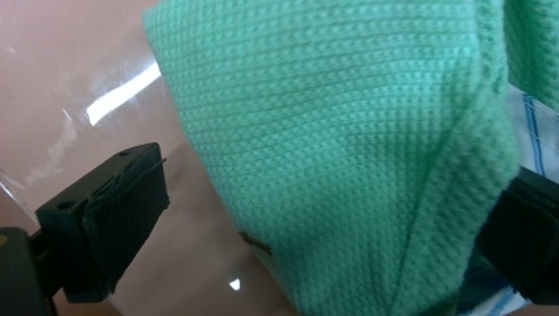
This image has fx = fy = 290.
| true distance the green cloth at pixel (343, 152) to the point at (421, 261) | 3.3 cm |
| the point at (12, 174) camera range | 10.3 cm |
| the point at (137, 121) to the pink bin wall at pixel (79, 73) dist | 2.5 cm |
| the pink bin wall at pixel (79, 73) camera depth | 9.9 cm |
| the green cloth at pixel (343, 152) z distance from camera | 7.0 cm |
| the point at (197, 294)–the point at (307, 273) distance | 5.5 cm |
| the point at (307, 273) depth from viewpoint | 8.0 cm |
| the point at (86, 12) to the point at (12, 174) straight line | 6.4 cm |
